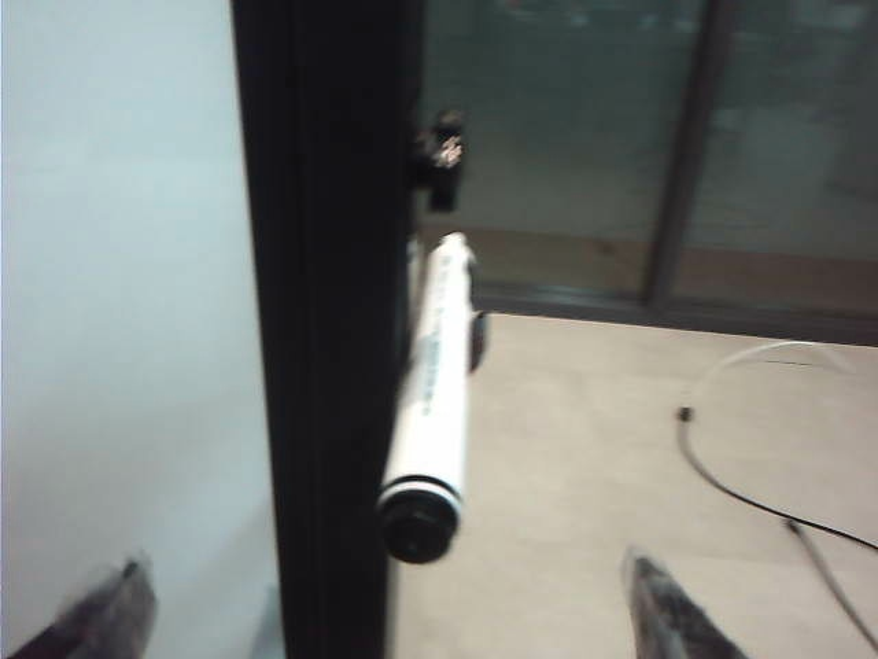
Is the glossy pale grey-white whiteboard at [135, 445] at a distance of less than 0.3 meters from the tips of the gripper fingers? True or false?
true
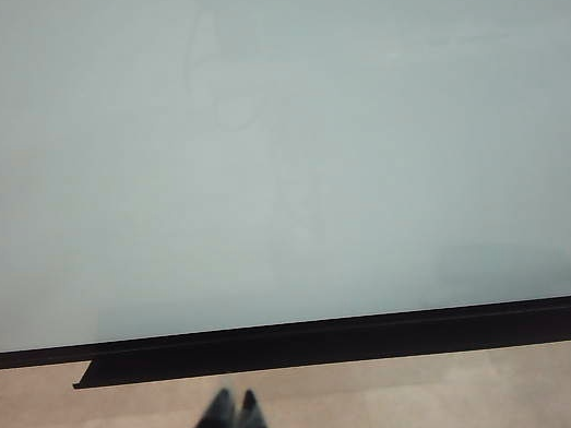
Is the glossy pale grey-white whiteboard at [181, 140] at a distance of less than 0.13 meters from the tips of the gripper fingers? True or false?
false
